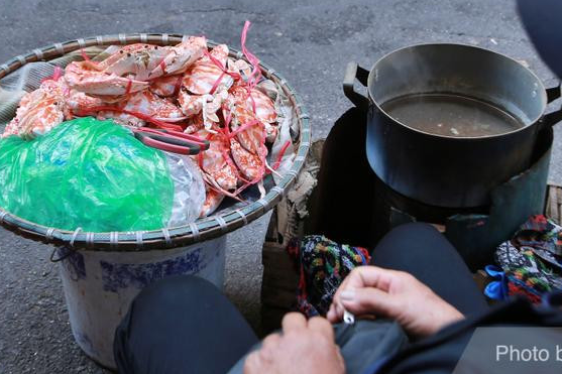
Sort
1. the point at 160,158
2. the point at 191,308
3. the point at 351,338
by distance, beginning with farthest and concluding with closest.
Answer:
the point at 160,158
the point at 191,308
the point at 351,338

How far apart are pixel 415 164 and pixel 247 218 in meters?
0.47

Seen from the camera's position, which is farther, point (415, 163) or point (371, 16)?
point (371, 16)

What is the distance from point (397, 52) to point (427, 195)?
1.40 feet

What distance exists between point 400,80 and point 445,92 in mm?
156

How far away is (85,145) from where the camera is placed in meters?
2.00

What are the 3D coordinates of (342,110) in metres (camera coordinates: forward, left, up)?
(3.39, -0.24, 0.30)

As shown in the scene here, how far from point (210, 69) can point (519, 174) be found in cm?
82

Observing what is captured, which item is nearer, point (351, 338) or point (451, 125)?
point (351, 338)

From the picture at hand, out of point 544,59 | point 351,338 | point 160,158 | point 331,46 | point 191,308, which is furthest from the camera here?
point 331,46

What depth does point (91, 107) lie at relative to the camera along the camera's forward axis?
2.15 meters

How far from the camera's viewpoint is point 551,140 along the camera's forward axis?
233 centimetres

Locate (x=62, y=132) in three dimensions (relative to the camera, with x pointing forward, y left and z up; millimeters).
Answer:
(2043, 524, 130)

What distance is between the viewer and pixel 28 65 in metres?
2.33

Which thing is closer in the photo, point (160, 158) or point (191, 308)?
point (191, 308)

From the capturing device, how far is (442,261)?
185 cm

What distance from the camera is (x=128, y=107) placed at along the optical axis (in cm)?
218

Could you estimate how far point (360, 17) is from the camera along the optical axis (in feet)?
12.9

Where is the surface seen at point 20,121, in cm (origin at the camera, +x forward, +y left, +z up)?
(213, 65, 16)

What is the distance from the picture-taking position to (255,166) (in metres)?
2.09

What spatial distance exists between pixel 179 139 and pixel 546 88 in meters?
1.09

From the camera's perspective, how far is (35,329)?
2.60 m

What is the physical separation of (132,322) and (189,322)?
136 mm
